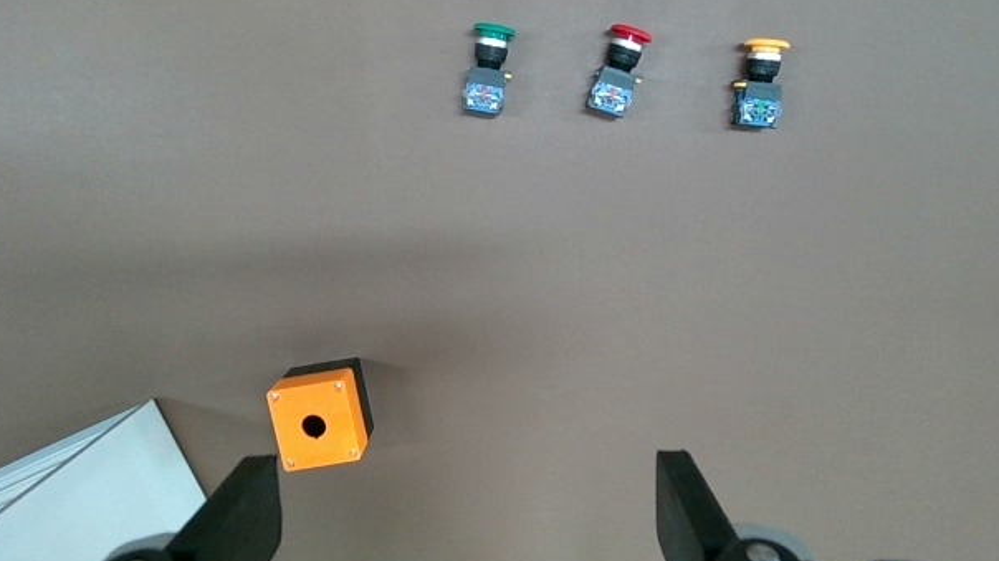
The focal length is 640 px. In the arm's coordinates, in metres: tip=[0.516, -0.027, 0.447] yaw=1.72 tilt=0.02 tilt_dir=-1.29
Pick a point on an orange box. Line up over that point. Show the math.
Orange box: at (320, 406)
Where the gripper would land: (505, 237)
Offset right in the image: about -0.167 m
Offset up in the image: about -0.142 m
Image right, in the arm's axes = (cos(yaw), sin(yaw)) = (cos(1.72), sin(1.72)) = (-0.149, 0.989)
Image up, in the arm's axes = (-sin(yaw), cos(yaw)) = (-0.989, -0.149)
Move = offset right * image right + offset up * image up = -0.167 * (-0.149, 0.989) + (-0.142) * (-0.989, -0.149) = (0.165, -0.144) m
Goal = tip + move = (0.516, -0.027) + (0.165, -0.144) = (0.681, -0.171) m
Distance to move = sqrt(0.165^2 + (-0.144)^2) = 0.219 m
Lined up already (within 0.02 m)? 0.219 >= 0.02, so no
